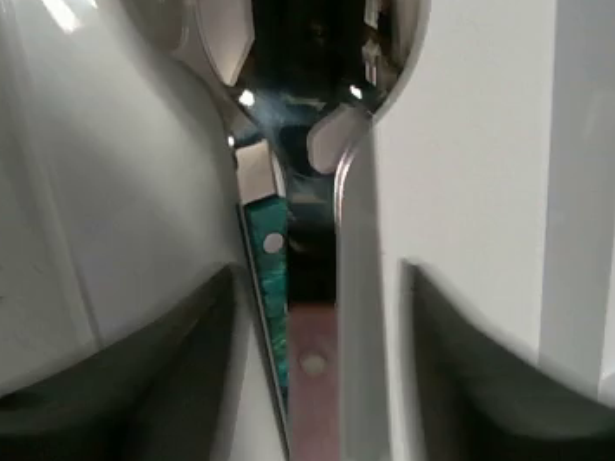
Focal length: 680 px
- closest to cam between point [453, 104] and point [193, 170]?
- That would be point [193, 170].
- Quick one: depth of point [137, 252]?
- Point [137, 252] sits about 18.4 centimeters away.
- Is the camera more than 10 centimeters away from the green-handled spoon at [258, 241]?
- yes
- From this vantage point, how far off is point [189, 441]?
- It's 9.7 centimeters away.
- Please report the distance between the lens and point [191, 394].
- 9.7 centimeters, roughly.
- From the camera, how far is point [252, 215]?
- Depth: 17.2 centimeters.
- Estimate how far from the lens point [562, 250] is.
- Around 26.2 centimeters.
